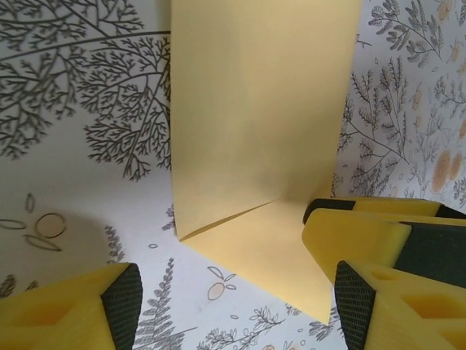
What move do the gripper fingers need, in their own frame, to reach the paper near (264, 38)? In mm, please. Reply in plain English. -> To get to the paper near (264, 38): 10 mm right, 61 mm up and 58 mm forward.
